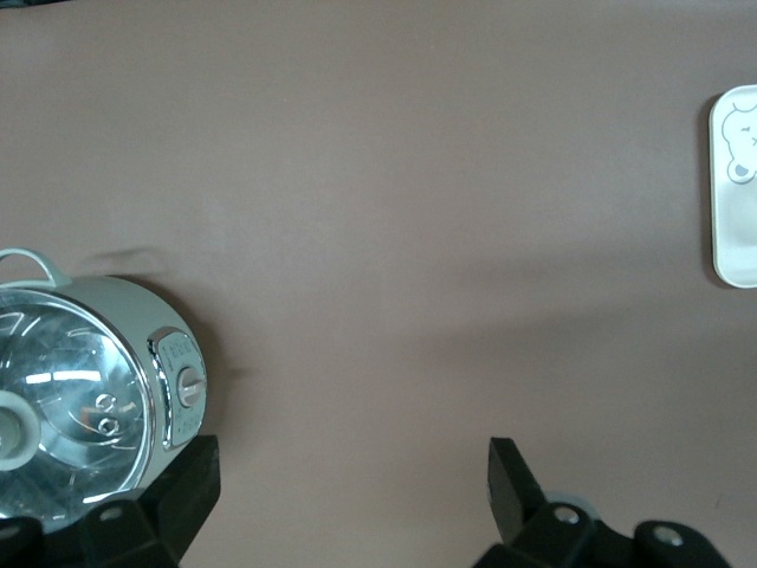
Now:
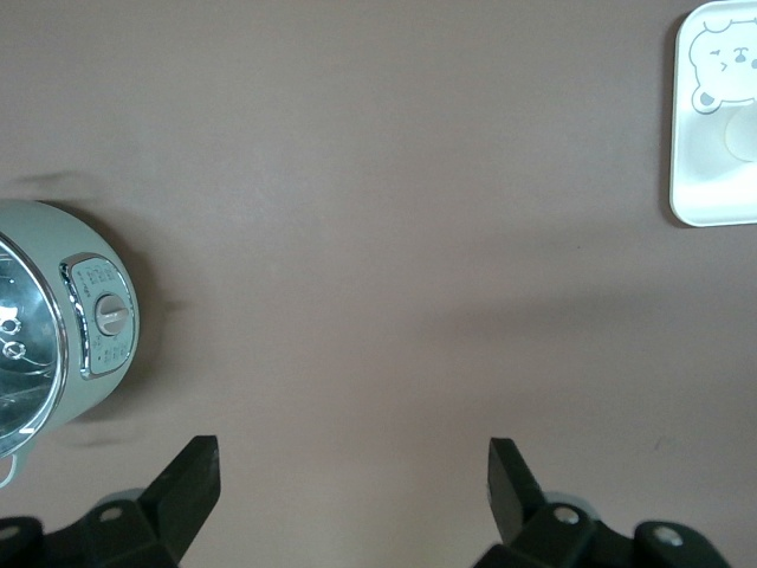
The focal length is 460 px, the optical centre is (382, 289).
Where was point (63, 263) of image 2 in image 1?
[149, 339]
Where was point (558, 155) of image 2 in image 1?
[605, 224]
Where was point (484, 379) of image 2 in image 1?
[542, 439]
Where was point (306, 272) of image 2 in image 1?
[368, 339]
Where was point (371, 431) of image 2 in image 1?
[432, 494]
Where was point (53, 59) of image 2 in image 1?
[135, 147]
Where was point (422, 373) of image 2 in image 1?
[482, 434]
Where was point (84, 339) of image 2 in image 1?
[168, 411]
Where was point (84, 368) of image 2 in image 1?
[166, 440]
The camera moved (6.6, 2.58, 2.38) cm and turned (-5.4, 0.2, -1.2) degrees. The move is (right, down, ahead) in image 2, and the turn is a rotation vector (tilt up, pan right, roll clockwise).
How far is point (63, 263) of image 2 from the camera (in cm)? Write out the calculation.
Same point in image 1: (149, 339)
Lens distortion: small
With the camera's turn undone = (149, 339) rotated by (5.4, -0.2, 1.2) degrees = (148, 291)
Disparity in x = 148 − 63 = 85 px
Pixels from centre = 148 − 382 = -234 px
Depth = (focal length × move right − pixels from centre × move ahead) / disparity = (460 × 6.6 − (-234) × 2.38) / 85 = (3036 − (-556.92)) / 85 = 3592.92 / 85 = 42.3 cm
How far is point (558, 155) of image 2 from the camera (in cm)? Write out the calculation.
Same point in image 1: (605, 224)
Lens distortion: small
With the camera's turn undone = (605, 224) rotated by (5.4, -0.2, 1.2) degrees = (609, 184)
Disparity in x = 609 − 558 = 51 px
Pixels from centre = 609 − 382 = 227 px
Depth = (focal length × move right − pixels from centre × move ahead) / disparity = (460 × 6.6 − 227 × 2.38) / 51 = (3036 − 540.26) / 51 = 2495.74 / 51 = 48.9 cm
